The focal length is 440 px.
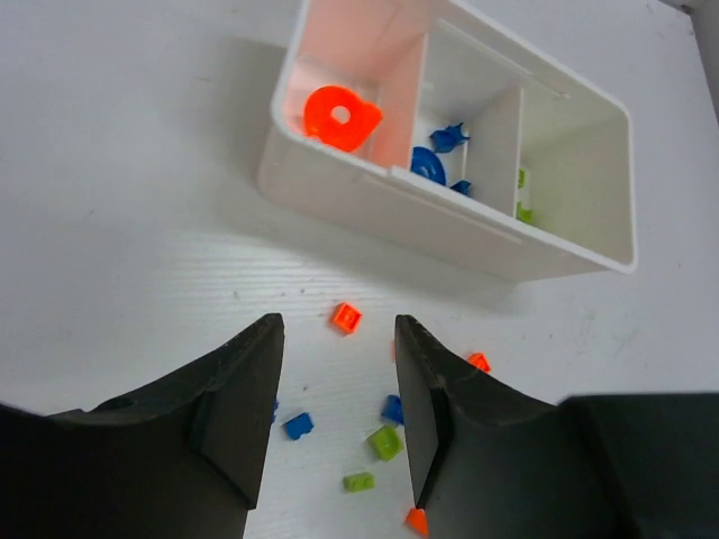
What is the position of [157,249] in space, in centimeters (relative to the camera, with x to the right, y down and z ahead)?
(-12.1, -1.5, 25.8)

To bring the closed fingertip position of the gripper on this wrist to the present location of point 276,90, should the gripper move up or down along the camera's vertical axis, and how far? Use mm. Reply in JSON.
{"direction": "up", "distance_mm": 105}

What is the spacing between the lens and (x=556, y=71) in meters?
0.314

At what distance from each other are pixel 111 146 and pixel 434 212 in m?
0.195

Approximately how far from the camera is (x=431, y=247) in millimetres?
324

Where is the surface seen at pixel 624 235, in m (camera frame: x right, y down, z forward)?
(0.188, -0.029, 0.313)

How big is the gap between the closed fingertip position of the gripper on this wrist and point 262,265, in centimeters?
14.8

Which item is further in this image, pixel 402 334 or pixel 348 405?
pixel 348 405

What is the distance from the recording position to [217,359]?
0.100m

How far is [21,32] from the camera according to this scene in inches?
9.86

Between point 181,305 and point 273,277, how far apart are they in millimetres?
59

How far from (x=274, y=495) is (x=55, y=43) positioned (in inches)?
11.69

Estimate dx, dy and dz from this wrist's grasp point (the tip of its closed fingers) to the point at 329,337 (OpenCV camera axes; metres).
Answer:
(-0.016, 0.025, 0.144)

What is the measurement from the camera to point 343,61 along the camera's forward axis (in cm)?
32.9

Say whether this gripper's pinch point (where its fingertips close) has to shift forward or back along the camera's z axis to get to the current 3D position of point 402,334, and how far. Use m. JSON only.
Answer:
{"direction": "back", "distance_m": 0.018}

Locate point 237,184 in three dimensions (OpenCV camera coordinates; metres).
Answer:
(-0.082, -0.060, 0.288)

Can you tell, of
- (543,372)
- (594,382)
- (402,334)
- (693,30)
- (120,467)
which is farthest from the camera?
(693,30)

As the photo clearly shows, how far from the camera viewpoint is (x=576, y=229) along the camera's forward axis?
0.349 m

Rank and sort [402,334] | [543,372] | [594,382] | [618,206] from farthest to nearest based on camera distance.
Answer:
[594,382]
[543,372]
[618,206]
[402,334]

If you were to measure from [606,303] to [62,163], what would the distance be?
45.5cm

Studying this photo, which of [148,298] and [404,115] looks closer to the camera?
[148,298]

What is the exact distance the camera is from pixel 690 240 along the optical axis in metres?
0.519

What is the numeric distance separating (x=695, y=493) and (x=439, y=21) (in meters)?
0.319

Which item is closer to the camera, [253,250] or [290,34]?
[253,250]

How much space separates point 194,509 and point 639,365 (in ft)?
1.544

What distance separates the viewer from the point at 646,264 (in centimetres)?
47.0

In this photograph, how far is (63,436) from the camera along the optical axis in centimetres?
4.3
